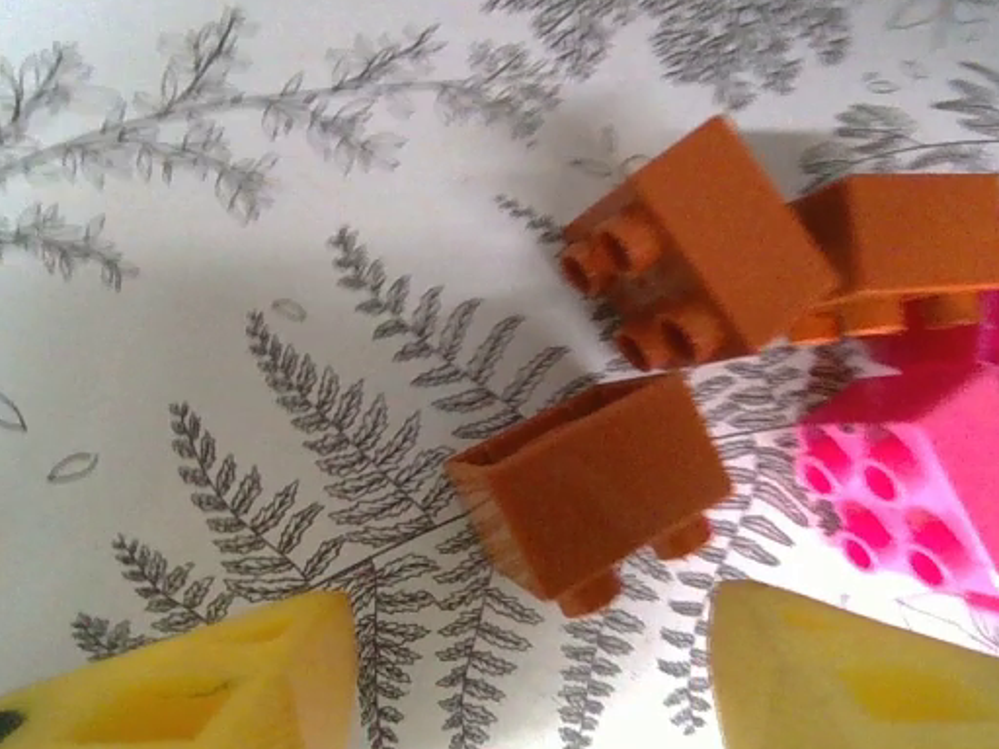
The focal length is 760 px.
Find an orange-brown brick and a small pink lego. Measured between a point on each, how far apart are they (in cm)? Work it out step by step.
Orange-brown brick: at (613, 473), depth ≈ 10.1 cm
Small pink lego: at (933, 476), depth ≈ 11.7 cm
Offset in the image plane ≈ 5.2 cm
Depth offset = 11.7 - 10.1 = 1.6 cm
Total distance = sqrt(offset in the image plane^2 + depth offset^2) = sqrt(5.2^2 + 1.6^2) = 5.4 cm
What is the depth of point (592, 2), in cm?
14.4
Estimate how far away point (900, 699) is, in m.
0.072
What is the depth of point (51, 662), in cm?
10.8
